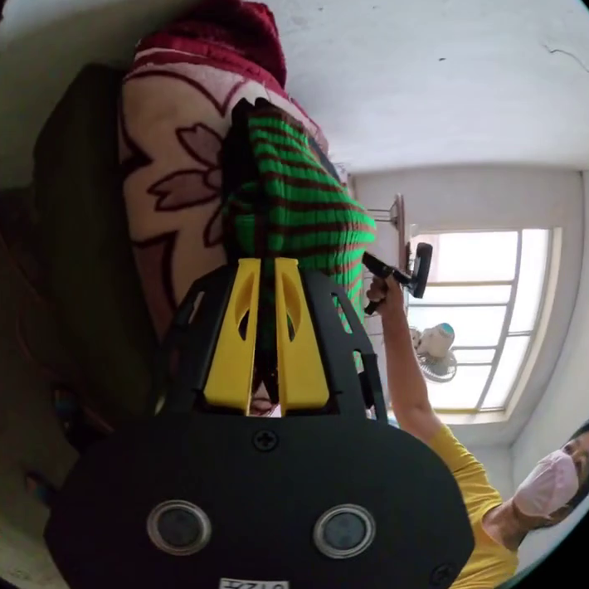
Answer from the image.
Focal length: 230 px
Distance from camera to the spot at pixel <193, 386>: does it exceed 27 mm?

Yes.

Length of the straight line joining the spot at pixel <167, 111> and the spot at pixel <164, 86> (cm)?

2.7

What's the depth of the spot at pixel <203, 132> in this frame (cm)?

16.0

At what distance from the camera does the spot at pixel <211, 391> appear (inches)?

2.5

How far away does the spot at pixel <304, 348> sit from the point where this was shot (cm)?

8.1

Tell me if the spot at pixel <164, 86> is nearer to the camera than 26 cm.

Yes.

